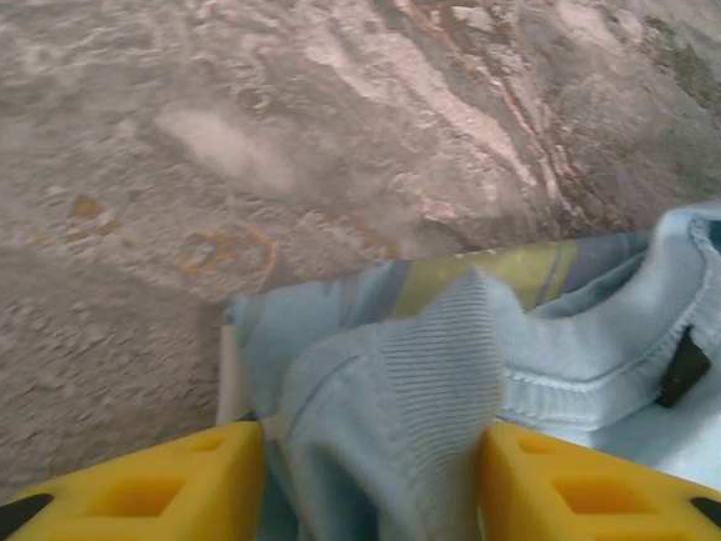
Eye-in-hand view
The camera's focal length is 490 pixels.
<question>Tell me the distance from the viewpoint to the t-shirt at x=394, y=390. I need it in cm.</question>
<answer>8.1 centimeters</answer>
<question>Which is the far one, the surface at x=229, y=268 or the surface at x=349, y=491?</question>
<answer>the surface at x=229, y=268</answer>
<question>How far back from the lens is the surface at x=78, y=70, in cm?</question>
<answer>9.9 centimeters</answer>
